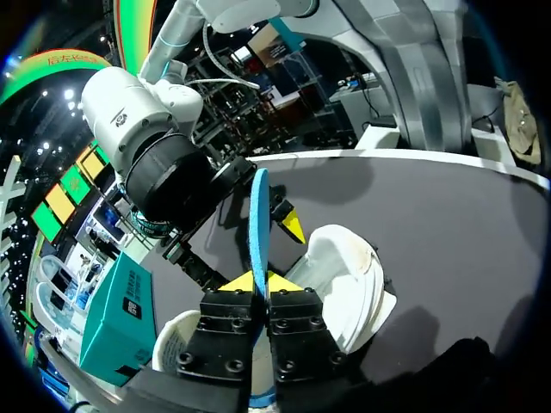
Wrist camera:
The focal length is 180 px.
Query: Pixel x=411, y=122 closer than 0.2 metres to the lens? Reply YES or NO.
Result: NO
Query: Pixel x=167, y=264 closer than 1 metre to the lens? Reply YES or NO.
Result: YES
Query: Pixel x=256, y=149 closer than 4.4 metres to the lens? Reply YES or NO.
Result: YES
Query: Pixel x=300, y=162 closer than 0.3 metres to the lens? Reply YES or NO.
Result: NO
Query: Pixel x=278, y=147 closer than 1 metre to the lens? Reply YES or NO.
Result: NO
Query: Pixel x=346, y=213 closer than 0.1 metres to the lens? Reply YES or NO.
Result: NO
